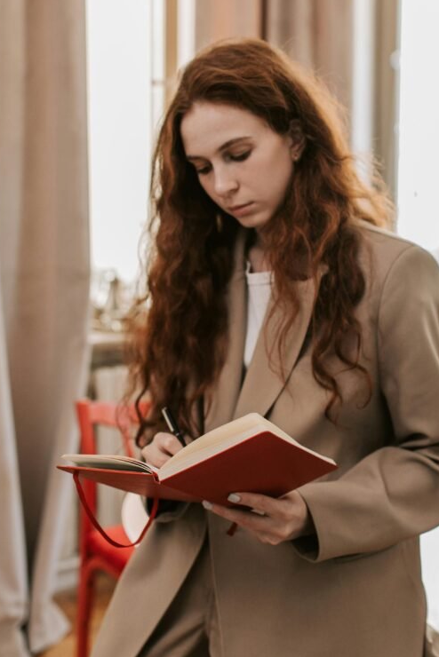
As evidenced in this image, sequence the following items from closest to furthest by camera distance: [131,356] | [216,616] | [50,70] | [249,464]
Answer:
[249,464] < [216,616] < [131,356] < [50,70]

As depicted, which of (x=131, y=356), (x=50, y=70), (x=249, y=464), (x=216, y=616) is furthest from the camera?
(x=50, y=70)

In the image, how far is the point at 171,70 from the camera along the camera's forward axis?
3.26m

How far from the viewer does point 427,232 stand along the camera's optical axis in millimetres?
3395

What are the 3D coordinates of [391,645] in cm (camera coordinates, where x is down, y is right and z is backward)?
(43, 23, -128)

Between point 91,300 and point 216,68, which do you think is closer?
point 216,68

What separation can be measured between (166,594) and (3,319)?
4.70 ft

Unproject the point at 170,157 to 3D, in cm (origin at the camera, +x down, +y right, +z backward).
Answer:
(-28, -8, -155)

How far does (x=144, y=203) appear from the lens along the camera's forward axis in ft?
10.8

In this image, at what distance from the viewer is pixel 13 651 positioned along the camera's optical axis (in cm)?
261

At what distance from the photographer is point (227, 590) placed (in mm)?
1323

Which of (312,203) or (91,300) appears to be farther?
(91,300)

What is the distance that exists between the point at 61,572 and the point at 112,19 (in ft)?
6.07

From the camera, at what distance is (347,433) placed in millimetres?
1325

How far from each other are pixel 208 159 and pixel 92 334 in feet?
5.53

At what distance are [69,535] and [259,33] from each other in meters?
1.77

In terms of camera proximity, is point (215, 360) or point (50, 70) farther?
point (50, 70)

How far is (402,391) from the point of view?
1.28 meters

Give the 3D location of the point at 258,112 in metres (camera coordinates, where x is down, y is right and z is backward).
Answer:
(-0.33, 0.06, -1.42)

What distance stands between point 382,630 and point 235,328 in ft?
1.63

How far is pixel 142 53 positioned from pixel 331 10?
2.18 ft

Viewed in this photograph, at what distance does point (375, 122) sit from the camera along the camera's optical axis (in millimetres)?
3407

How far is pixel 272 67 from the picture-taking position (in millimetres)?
1446
